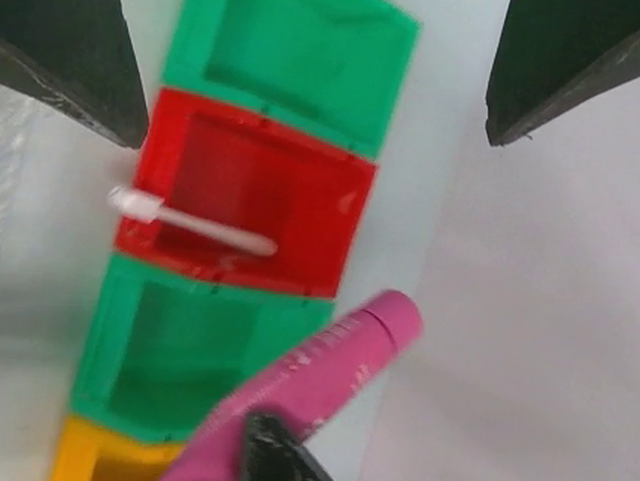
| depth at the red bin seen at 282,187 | 0.523 m. |
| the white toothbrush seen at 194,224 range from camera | 0.445 m. |
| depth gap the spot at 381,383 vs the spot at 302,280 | 0.201 m. |
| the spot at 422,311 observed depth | 0.678 m. |
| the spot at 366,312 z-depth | 0.264 m. |
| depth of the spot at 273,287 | 0.448 m. |
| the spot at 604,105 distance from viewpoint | 0.573 m. |
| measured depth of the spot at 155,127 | 0.400 m. |
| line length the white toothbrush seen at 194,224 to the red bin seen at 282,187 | 0.106 m. |
